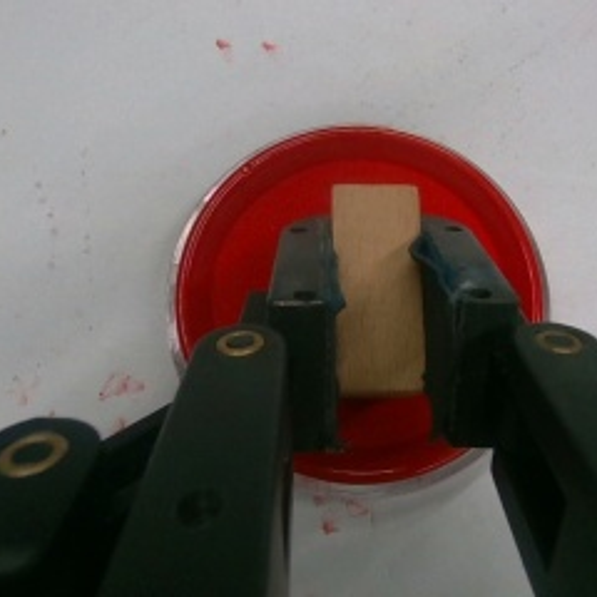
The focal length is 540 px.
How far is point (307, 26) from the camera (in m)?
0.143
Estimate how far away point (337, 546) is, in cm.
11.2
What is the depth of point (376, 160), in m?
0.119
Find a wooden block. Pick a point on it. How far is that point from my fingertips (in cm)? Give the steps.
Where the fingertips would meet: at (367, 275), depth ≈ 10.8 cm
Wooden block: at (374, 207), depth ≈ 10.3 cm
Ahead = object depth - fingertip depth = 10.3 - 10.8 = -0.5 cm
Right of the fingertips ≈ 0.1 cm
Down from the fingertips ≈ -1.3 cm
Straight-line distance = √(ahead² + right² + down²) = √((-0.5)² + 0.1² + (-1.3)²) = 1.4 cm
